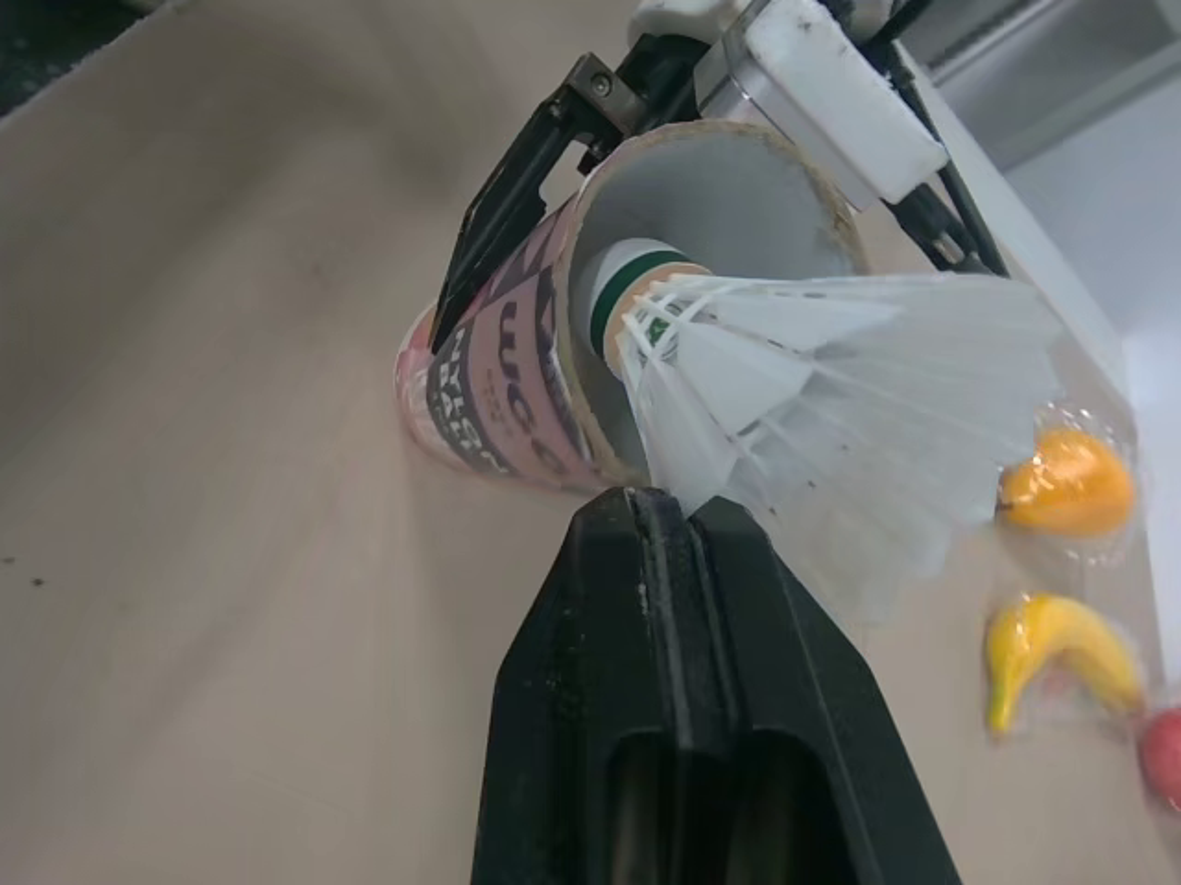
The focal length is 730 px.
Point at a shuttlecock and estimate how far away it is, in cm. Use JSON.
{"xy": [858, 410], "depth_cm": 10.3}
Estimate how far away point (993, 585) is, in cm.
44.9
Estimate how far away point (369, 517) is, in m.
0.22
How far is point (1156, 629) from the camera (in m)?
0.57
